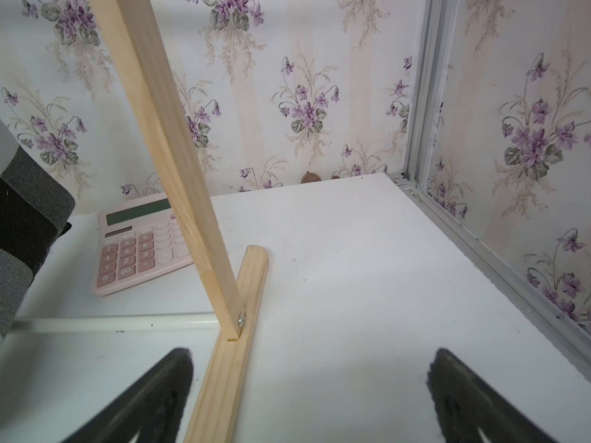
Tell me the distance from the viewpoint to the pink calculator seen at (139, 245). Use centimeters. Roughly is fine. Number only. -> 34
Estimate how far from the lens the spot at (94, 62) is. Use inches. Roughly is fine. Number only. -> 16
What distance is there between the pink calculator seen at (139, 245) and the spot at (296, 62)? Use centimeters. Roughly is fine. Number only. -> 37
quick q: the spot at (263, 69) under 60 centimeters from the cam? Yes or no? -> Yes
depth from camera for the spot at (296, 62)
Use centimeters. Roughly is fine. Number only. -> 43
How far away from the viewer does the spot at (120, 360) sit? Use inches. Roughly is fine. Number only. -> 9
